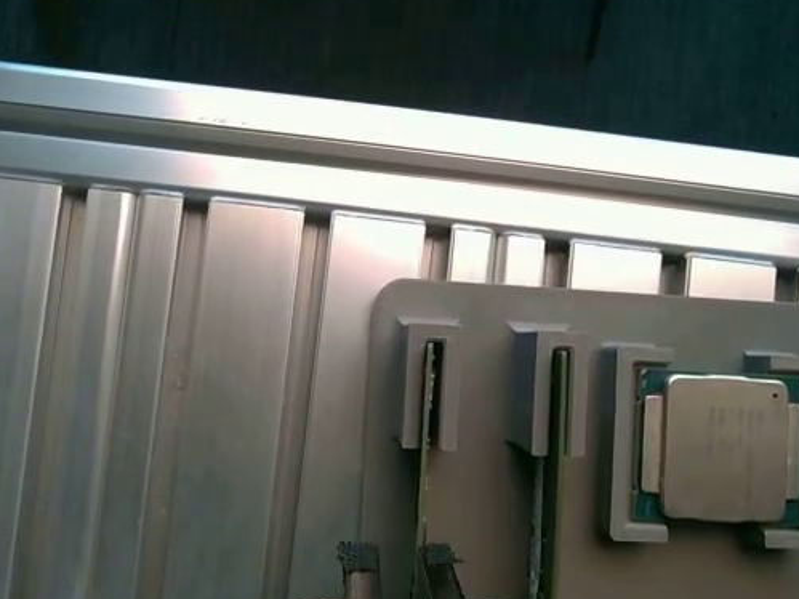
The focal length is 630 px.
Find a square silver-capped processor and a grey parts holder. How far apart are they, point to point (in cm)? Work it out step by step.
Square silver-capped processor: at (727, 423), depth: about 18.6 cm
Grey parts holder: at (692, 590), depth: about 19.7 cm
Gap across the image: about 5.5 cm
Depth gap = 19.7 - 18.6 = 1.1 cm
Distance = sqrt(gap across the image^2 + depth gap^2) = sqrt(5.5^2 + 1.1^2) = 5.6 cm
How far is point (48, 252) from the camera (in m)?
0.204
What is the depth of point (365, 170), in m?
0.210
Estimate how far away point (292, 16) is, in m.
1.056
